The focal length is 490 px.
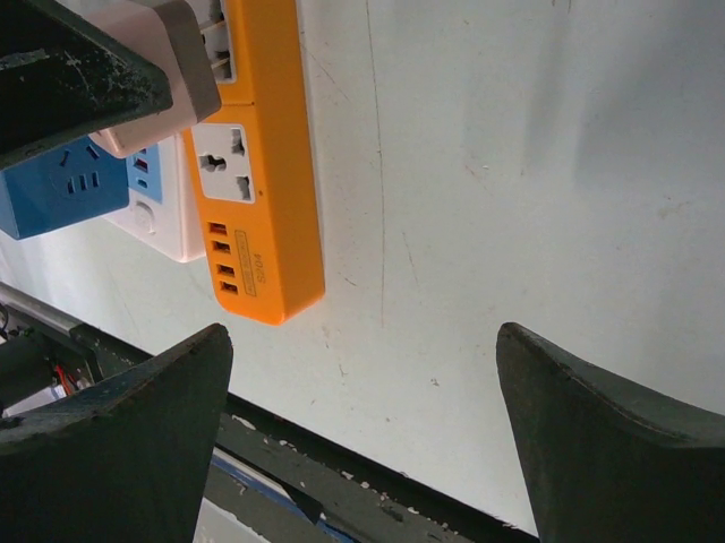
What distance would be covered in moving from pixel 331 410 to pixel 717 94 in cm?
23.3

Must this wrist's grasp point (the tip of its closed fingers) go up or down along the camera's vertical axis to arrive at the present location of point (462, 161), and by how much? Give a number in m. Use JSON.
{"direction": "up", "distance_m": 0.059}

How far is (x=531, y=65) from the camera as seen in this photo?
15.7cm

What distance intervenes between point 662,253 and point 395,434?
0.163 metres

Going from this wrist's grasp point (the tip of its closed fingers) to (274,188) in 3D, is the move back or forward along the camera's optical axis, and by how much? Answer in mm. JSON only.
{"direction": "forward", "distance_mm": 56}

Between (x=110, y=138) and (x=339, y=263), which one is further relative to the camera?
(x=339, y=263)

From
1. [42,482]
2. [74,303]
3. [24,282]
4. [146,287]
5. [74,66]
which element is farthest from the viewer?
[24,282]

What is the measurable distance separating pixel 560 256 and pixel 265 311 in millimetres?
135

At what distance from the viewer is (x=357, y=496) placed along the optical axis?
30.2 centimetres

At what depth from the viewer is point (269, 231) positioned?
0.697ft

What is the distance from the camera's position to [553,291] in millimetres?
181

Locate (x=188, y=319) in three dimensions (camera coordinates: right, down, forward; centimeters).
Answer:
(-12.2, 3.4, 34.2)

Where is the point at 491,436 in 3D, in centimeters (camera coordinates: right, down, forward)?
(6.0, 7.7, 22.6)

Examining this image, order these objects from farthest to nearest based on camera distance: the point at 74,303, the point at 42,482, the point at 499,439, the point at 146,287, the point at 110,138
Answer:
1. the point at 74,303
2. the point at 146,287
3. the point at 499,439
4. the point at 110,138
5. the point at 42,482

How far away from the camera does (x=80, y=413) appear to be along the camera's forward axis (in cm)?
8.2

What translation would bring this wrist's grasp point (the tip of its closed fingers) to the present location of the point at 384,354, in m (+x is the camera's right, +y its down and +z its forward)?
(0.011, 0.024, 0.096)

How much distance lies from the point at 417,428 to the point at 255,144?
16.0 centimetres

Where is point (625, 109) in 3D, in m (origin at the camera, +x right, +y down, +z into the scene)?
(0.080, -0.049, 0.146)

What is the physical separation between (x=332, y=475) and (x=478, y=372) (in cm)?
14.5

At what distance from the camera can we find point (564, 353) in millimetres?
112

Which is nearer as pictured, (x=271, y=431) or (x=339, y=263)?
(x=339, y=263)

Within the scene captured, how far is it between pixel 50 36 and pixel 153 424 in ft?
0.353

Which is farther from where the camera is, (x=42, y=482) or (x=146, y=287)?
(x=146, y=287)

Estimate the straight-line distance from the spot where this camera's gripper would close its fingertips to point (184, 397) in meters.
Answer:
0.056

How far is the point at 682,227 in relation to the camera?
150 mm

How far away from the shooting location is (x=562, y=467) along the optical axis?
9.7 centimetres

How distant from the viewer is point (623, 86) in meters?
0.144
